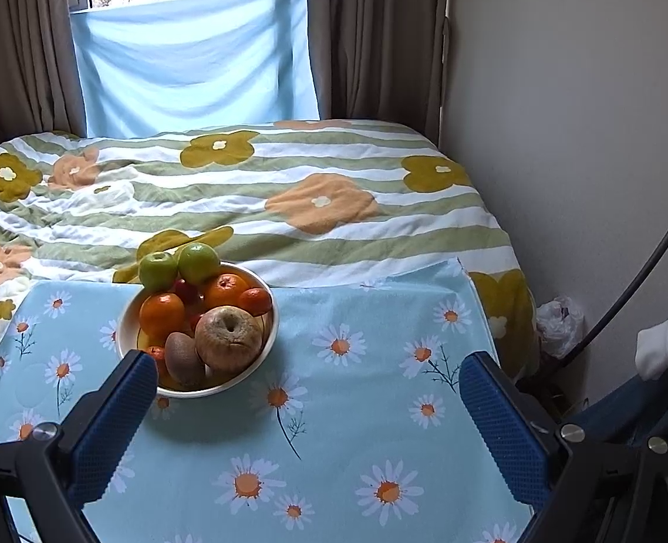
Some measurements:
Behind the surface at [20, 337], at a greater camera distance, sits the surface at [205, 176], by 64.7 cm.
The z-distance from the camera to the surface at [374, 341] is 43.0 cm.
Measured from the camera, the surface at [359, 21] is 117.7 cm away.
